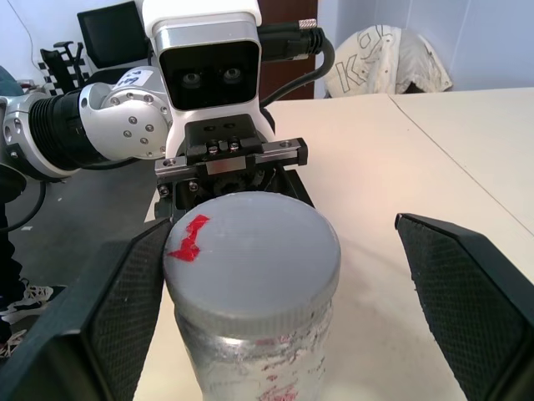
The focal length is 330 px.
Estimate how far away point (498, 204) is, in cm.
36.0
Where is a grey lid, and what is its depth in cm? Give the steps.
Position in the image: (264, 271)
Edge pixels: (163, 265), (339, 265)
Size in the image = 339 − 163 = 176 px
Actual size ≈ 4.5 cm
Distance = focal length × actual size / size in the image = 330 × 4.5 / 176 = 8.4 cm
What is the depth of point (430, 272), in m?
0.083
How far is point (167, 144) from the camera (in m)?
0.183
